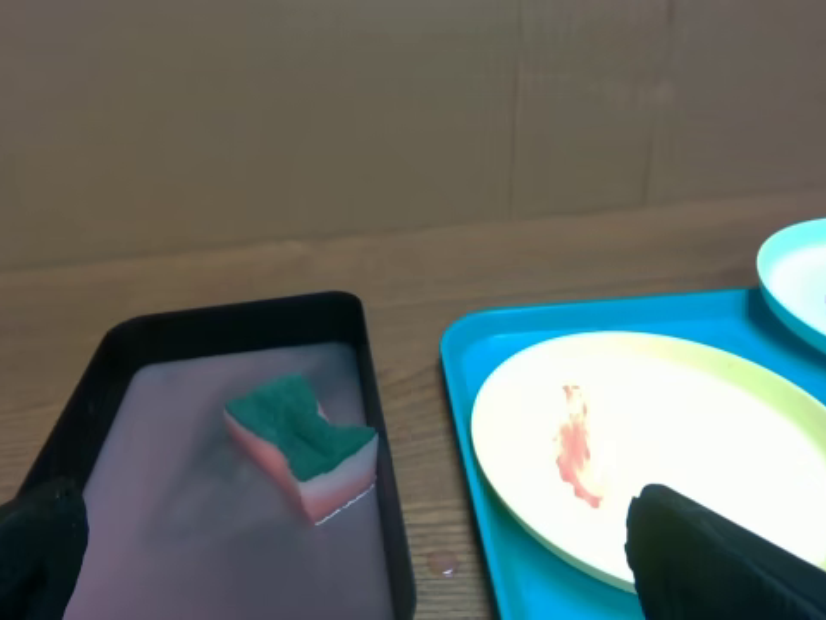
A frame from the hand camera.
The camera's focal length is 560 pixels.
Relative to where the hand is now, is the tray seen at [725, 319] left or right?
right
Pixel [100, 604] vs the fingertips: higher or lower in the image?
Lower
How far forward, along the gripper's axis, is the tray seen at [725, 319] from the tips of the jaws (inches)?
11.4
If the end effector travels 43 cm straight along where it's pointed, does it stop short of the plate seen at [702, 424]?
No
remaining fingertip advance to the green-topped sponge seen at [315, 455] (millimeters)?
159
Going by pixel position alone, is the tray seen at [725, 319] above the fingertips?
Yes
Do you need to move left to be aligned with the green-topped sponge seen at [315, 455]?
Yes
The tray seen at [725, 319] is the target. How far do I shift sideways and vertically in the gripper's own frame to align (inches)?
right: 10.5, down: 4.3
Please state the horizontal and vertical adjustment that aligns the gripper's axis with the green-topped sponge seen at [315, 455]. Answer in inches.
left: 0.9, down: 4.9
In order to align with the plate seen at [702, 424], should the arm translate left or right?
right
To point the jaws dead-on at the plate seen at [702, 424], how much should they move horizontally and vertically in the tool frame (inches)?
right: 7.7, down: 4.9
